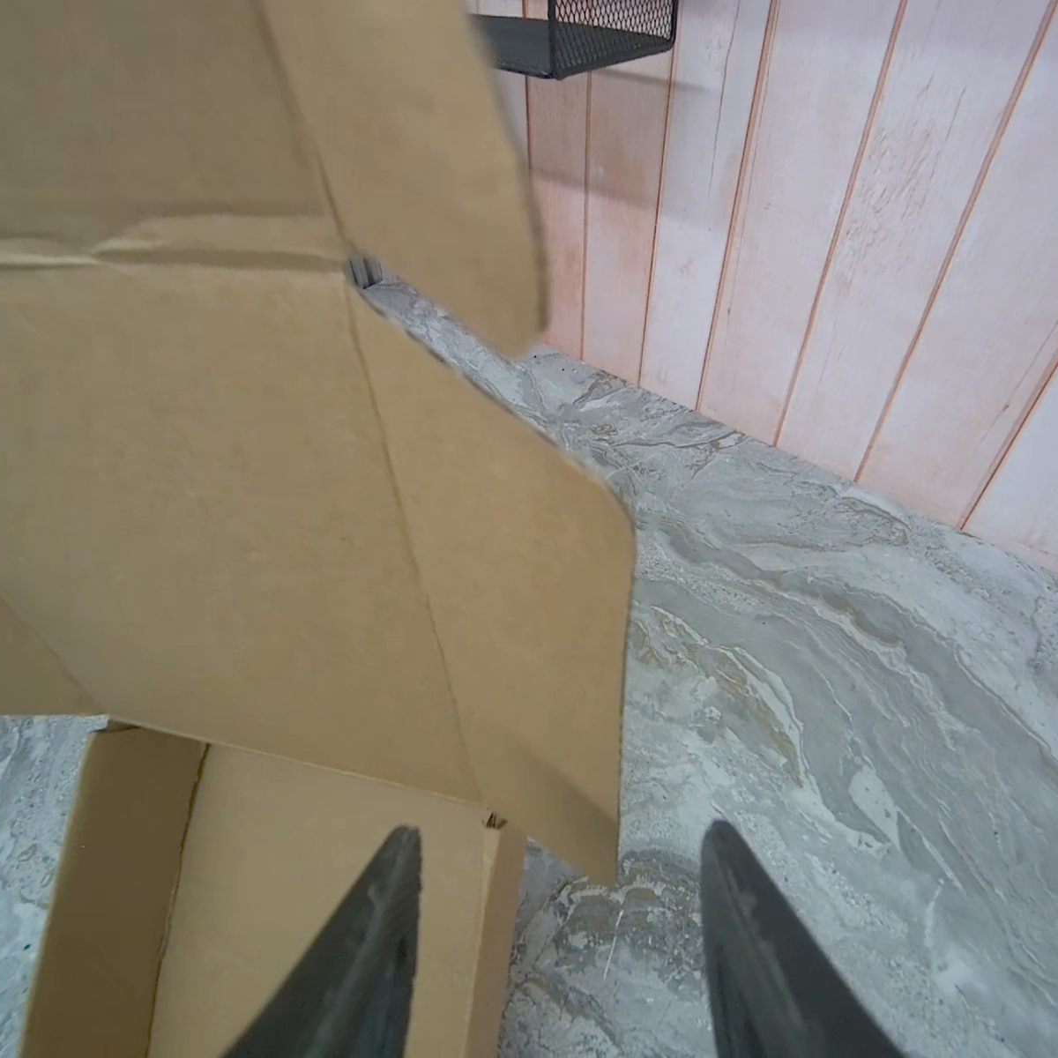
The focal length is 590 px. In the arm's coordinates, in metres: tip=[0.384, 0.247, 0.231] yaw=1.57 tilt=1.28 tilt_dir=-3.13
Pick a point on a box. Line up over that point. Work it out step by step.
Box: at (214, 526)
Where the gripper would land: (574, 1055)
Error right in the image ≈ -0.067 m
Error up in the image ≈ 0.053 m
Image right, in the arm's axes = (cos(yaw), sin(yaw)) = (cos(1.57), sin(1.57)) = (0.001, 1.000)
Image up, in the arm's axes = (-sin(yaw), cos(yaw)) = (-1.000, 0.001)
Move = error right × image right + error up × image up = -0.067 × (0.001, 1.000) + 0.053 × (-1.000, 0.001) = (-0.053, -0.067) m
Goal = tip + move = (0.384, 0.247) + (-0.053, -0.067) = (0.331, 0.180) m
Length of the move = √((-0.053)² + (-0.067)²) = 0.085 m
Already lined up (within 0.02 m)? 0.085 ≥ 0.02, so no
